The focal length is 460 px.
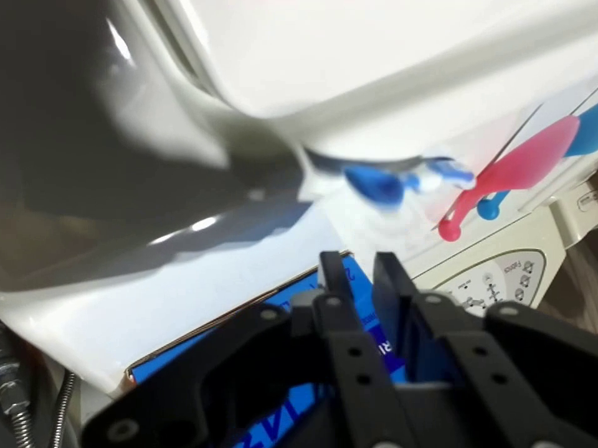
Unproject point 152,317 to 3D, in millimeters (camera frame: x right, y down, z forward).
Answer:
(-70, 45, 216)

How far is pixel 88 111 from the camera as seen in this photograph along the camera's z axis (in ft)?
0.387

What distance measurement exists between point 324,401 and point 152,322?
15.0 centimetres

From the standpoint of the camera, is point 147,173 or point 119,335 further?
point 119,335

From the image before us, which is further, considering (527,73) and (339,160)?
(527,73)

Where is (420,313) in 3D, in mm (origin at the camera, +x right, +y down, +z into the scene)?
(33, 25, 126)

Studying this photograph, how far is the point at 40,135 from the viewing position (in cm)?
11.5

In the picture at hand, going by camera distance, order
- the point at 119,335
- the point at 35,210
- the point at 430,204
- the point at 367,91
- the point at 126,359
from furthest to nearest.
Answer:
the point at 430,204 → the point at 126,359 → the point at 119,335 → the point at 367,91 → the point at 35,210

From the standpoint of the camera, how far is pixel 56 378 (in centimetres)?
58.9

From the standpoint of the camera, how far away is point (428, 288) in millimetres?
656

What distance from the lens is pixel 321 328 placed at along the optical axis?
0.371 ft

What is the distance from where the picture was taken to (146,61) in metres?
0.116

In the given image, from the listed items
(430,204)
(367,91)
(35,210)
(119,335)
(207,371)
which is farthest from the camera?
(430,204)

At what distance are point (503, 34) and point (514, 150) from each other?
0.114 meters

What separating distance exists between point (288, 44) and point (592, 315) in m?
1.226

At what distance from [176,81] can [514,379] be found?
10.8 centimetres

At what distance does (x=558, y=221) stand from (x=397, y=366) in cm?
63.0

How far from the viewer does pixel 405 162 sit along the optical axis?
0.747 ft

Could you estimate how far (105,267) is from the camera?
161 millimetres

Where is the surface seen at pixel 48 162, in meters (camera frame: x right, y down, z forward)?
(-0.068, -0.017, 0.120)

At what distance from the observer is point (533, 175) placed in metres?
0.283

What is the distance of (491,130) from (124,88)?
7.98 inches

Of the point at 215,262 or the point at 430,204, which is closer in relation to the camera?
the point at 215,262
